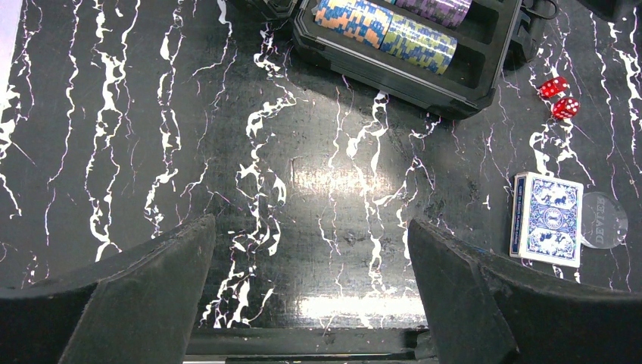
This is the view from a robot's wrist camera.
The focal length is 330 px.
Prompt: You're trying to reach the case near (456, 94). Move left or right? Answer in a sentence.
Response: Measured against the claw, the case near (456, 94) lies right.

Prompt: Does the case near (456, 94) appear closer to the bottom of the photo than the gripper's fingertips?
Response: No.

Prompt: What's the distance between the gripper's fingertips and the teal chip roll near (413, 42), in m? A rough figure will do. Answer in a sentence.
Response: The distance separating the teal chip roll near (413, 42) from the fingertips is 0.23 meters.

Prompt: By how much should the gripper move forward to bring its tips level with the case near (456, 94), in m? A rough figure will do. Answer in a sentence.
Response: Along where the gripper points, the separation between its tips and the case near (456, 94) is 0.19 meters.

